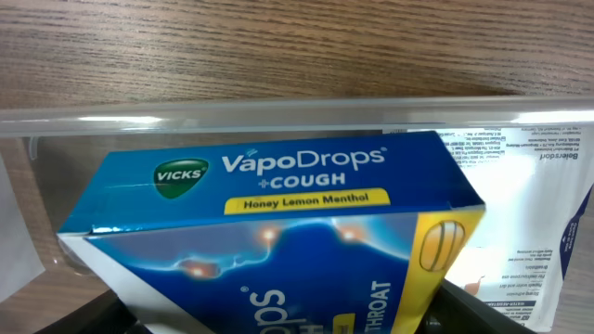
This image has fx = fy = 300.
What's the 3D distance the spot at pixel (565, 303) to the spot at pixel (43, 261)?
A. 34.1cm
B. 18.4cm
A.
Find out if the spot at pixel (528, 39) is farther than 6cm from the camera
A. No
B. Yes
B.
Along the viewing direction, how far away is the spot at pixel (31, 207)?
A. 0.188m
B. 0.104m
A.
